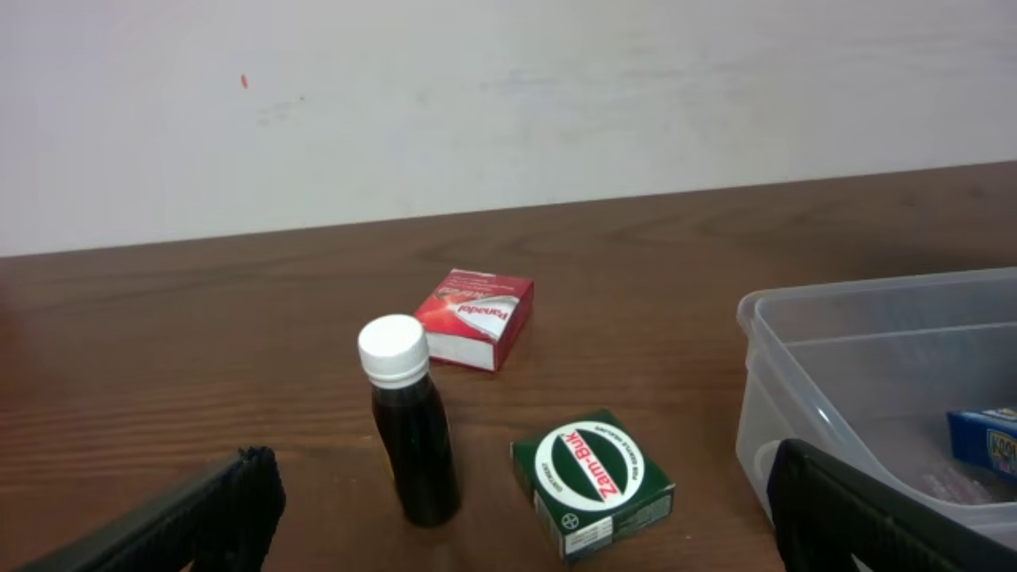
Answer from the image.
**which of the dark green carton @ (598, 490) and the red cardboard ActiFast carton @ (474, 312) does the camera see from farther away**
red cardboard ActiFast carton

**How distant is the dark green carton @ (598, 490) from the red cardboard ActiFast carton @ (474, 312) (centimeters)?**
16.4

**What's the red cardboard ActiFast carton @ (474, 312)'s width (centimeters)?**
7.4

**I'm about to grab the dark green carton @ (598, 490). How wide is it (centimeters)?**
6.1

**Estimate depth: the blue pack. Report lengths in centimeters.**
25.9

